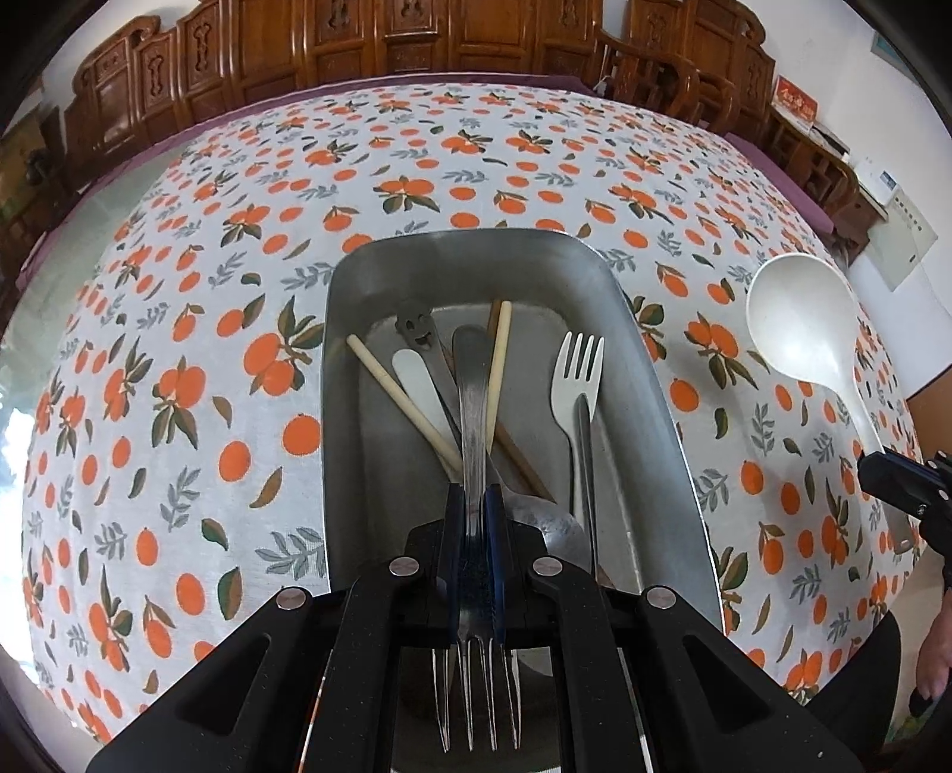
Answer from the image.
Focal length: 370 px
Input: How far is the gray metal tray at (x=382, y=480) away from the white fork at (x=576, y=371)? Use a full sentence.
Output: A straight line from the gray metal tray at (x=382, y=480) to the white fork at (x=576, y=371) would be 0.103 m long.
